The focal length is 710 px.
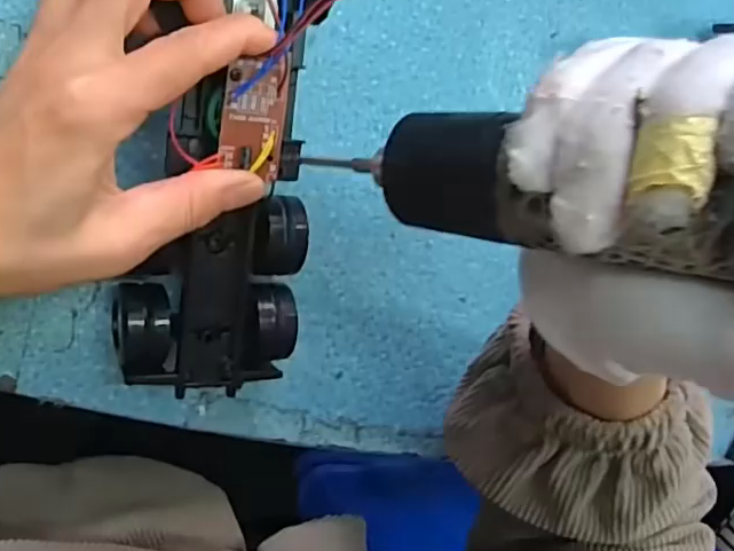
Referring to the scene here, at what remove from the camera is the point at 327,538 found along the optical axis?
41.5 cm

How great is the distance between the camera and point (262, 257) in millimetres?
278

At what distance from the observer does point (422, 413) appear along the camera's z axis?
0.377m

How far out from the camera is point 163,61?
197 millimetres

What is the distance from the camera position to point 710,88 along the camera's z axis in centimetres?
13.2

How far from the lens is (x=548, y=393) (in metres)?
0.251

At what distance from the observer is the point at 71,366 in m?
0.278

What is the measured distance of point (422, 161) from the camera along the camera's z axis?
193mm

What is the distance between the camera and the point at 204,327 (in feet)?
0.912
